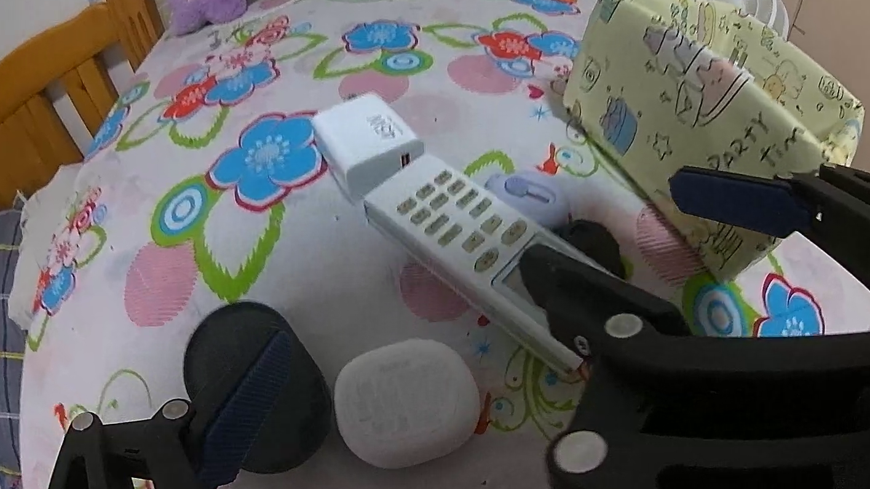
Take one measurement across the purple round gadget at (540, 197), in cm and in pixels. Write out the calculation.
Real size ≈ 4.0 cm
Endpoints: (506, 174), (569, 217)
Size in pixels = √((569 − 506)² + (217 − 174)²) = 76 px
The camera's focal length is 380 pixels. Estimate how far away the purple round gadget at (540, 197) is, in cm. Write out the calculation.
Distance from the camera = focal length × real size ÷ size in pixels = 380 × 4.0 ÷ 76 = 20.0 cm
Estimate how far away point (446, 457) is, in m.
0.122
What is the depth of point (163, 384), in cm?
13.1
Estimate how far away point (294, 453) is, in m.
0.107
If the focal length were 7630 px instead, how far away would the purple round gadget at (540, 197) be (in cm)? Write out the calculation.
Distance from the camera = focal length × real size ÷ size in pixels = 7630 × 4.0 ÷ 76 = 401.6 cm
